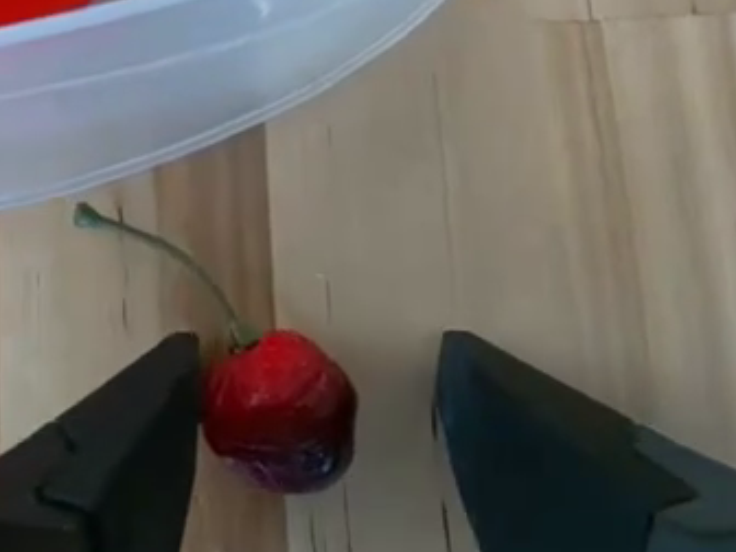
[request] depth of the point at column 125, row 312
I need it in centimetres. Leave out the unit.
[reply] 10.3
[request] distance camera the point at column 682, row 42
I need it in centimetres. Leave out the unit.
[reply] 11.6
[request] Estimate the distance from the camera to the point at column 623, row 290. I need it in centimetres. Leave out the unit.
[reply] 11.3
